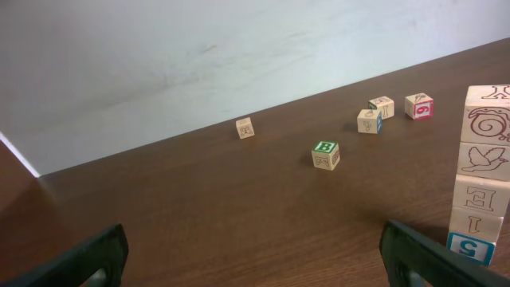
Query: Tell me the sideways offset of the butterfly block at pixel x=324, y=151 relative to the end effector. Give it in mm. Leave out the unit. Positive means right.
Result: 99
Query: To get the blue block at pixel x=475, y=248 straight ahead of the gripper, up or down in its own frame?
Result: down
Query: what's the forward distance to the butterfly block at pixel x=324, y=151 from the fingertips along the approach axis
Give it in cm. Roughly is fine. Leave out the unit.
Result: 26
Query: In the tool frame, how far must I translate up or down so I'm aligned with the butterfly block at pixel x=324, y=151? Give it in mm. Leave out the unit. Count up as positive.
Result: -101
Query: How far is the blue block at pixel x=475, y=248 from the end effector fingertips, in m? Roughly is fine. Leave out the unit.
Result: 0.23
